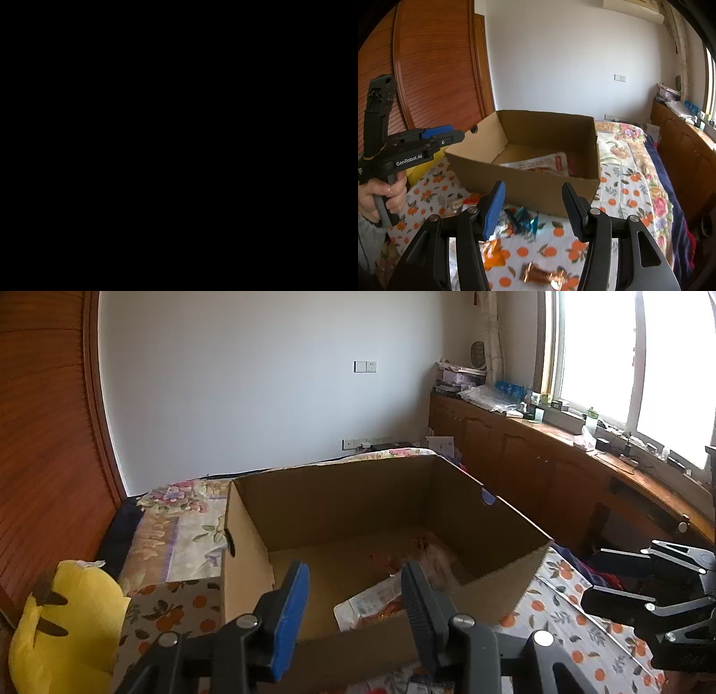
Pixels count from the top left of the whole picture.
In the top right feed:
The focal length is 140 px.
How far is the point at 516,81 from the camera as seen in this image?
195.3 centimetres

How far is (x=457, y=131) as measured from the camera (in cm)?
17.6

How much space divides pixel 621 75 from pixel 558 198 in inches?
76.96

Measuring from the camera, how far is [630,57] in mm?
1188

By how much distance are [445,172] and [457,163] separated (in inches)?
7.31

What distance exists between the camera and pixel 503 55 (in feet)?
5.733

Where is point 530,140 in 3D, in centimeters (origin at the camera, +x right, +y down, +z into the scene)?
(-0.8, -2.2, 44.9)

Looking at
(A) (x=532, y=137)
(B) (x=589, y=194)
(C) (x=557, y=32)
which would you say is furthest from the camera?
(C) (x=557, y=32)

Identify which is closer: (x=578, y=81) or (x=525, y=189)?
(x=525, y=189)

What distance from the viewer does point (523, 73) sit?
1846 millimetres

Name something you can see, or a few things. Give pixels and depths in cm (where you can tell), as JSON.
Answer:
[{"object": "bed sheet", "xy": [622, 193], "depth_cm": 27.2}, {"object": "orange packet", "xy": [495, 253], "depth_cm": 18.2}, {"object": "open cardboard box", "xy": [526, 190], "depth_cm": 22.4}, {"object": "blue wrapper", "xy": [523, 218], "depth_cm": 24.4}, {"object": "wooden wardrobe", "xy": [436, 67], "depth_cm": 62.4}, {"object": "copper wrapper", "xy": [541, 275]}]

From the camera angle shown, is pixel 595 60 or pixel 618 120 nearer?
pixel 595 60

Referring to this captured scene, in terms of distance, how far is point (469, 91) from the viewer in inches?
39.02

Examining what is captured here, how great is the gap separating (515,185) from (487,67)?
2219 mm

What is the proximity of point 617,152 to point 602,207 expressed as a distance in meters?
0.720

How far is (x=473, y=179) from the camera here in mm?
267

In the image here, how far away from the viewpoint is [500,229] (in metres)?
0.219

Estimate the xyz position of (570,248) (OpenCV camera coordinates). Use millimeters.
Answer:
(66, 179, 191)
